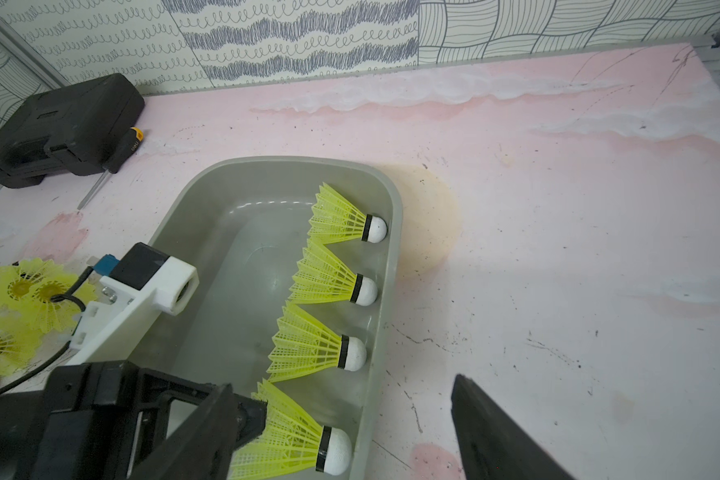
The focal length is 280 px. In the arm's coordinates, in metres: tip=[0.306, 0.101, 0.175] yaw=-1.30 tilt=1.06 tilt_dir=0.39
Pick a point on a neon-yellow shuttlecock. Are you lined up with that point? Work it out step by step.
Neon-yellow shuttlecock: at (308, 350)
Spot straight below the gripper: (373, 413)
Gap right in the image ≈ -0.052 m
Gap up in the image ≈ 0.041 m
Image right, in the arm's axes = (cos(yaw), sin(yaw)) = (cos(-1.30), sin(-1.30)) = (0.267, -0.964)
Image up, in the arm's axes = (-sin(yaw), cos(yaw)) = (0.964, 0.267)
Move = gap right × image right + gap up × image up = -0.052 × (0.267, -0.964) + 0.041 × (0.964, 0.267) = (0.026, 0.061) m
Goal = tip + move = (0.306, 0.101) + (0.026, 0.061) = (0.332, 0.162) m
Distance to move = √(0.026² + 0.061²) = 0.066 m
Lined up (within 0.02 m)? 0.066 ≥ 0.02, so no
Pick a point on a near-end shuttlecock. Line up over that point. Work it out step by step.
Near-end shuttlecock: at (325, 280)
Spot straight below the gripper: (373, 413)
Gap right in the image ≈ -0.040 m
Gap up in the image ≈ 0.097 m
Image right, in the arm's axes = (cos(yaw), sin(yaw)) = (cos(-1.30), sin(-1.30)) = (0.267, -0.964)
Image up, in the arm's axes = (-sin(yaw), cos(yaw)) = (0.964, 0.267)
Move = gap right × image right + gap up × image up = -0.040 × (0.267, -0.964) + 0.097 × (0.964, 0.267) = (0.083, 0.064) m
Goal = tip + move = (0.306, 0.101) + (0.083, 0.064) = (0.389, 0.165) m
Distance to move = √(0.083² + 0.064²) = 0.105 m
Lined up before moving (within 0.02 m)? 0.105 ≥ 0.02, so no
